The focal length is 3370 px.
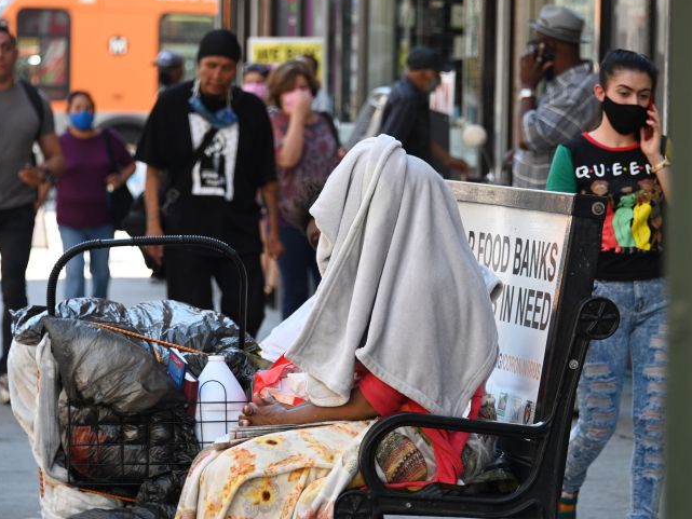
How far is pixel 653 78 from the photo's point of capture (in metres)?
10.7

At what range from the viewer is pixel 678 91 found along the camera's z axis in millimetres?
3346

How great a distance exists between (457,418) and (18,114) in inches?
401

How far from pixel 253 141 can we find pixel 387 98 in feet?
19.1

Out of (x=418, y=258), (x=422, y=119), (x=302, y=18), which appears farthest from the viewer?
(x=302, y=18)

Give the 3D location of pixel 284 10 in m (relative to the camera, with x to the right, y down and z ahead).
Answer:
(-0.62, -2.50, 33.75)

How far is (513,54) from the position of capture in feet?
77.2

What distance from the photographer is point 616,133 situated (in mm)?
10690

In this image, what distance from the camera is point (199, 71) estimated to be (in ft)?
48.5

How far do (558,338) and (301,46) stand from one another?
20.4 m

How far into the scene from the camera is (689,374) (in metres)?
3.20

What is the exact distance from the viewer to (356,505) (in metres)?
7.38

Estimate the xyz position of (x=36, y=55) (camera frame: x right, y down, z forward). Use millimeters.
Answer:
(-4640, -3056, 50457)

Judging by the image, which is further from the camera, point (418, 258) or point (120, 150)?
point (120, 150)

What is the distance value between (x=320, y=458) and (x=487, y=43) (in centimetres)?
1681

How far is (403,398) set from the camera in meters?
7.85

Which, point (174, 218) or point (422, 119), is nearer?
point (174, 218)

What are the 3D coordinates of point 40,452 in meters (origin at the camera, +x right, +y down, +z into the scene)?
(-0.74, 0.47, 8.15)

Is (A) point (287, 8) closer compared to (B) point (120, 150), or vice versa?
(B) point (120, 150)

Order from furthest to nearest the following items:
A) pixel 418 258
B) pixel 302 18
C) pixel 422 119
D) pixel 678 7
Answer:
pixel 302 18
pixel 422 119
pixel 418 258
pixel 678 7

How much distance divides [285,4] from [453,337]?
1028 inches

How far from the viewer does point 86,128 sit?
21.0m

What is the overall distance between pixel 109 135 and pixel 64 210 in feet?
3.16
